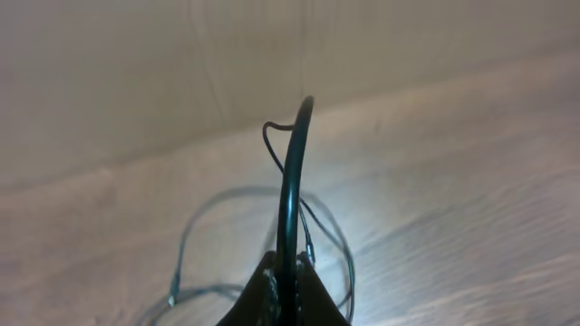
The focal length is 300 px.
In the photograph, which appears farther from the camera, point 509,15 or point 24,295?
point 509,15

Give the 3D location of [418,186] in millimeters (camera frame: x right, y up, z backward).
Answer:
(217, -40, -501)

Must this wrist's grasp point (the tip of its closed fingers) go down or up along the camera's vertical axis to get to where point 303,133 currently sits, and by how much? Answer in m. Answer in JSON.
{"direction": "up", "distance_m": 0.045}

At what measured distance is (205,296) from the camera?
434mm

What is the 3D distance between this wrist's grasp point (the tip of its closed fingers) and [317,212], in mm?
396

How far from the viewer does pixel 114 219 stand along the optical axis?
1.609ft

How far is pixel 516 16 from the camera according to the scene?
0.511 m

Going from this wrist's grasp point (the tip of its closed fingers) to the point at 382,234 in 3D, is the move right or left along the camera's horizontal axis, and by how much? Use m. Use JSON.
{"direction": "right", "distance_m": 0.147}

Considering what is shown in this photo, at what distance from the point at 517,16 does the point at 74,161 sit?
82.0 cm

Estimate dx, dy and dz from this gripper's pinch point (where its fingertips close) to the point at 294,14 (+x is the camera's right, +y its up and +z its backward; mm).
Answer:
(6, 233, -296)

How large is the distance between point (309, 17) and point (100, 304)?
514mm

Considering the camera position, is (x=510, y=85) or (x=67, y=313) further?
(x=510, y=85)

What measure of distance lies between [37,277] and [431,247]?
0.614 meters

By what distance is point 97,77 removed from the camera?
38.9 cm

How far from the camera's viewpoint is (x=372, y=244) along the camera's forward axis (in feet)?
1.514

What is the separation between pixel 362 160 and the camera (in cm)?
52.6

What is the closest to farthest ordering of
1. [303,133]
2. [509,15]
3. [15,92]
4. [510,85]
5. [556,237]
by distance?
[303,133], [15,92], [556,237], [509,15], [510,85]

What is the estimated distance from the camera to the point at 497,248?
1.485 feet

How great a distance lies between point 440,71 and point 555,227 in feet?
1.100

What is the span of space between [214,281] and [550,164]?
60.3 cm

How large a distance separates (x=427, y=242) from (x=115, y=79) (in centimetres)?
51.6

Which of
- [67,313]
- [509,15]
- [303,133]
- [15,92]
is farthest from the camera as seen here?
[509,15]

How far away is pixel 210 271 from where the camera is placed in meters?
0.450

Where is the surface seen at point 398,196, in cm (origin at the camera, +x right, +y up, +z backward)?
(18.1, -5.5, -49.5)

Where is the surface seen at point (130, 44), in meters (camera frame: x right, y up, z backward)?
(-0.199, 0.148, -0.363)

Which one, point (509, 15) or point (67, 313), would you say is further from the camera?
point (509, 15)

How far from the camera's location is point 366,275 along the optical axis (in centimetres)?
44.1
